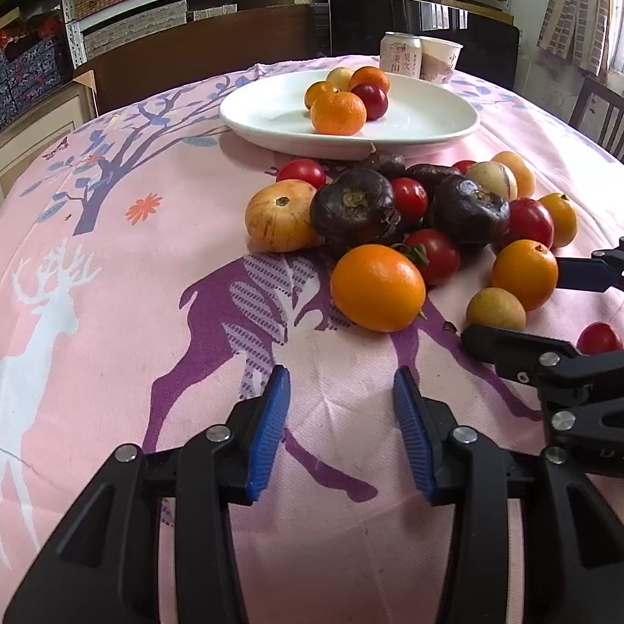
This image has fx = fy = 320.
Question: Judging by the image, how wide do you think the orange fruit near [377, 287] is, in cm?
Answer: 4.0 centimeters.

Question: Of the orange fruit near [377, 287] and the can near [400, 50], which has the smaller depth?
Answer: The orange fruit.

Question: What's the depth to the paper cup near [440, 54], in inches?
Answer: 14.1 inches.

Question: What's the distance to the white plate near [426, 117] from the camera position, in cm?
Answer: 29.9 centimeters.

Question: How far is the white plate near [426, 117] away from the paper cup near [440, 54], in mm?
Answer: 193 millimeters.

